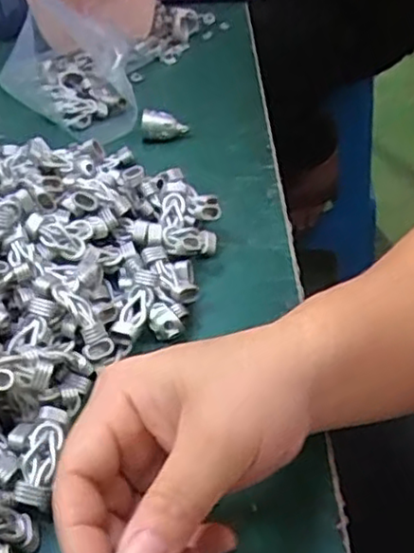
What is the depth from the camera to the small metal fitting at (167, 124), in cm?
54.4
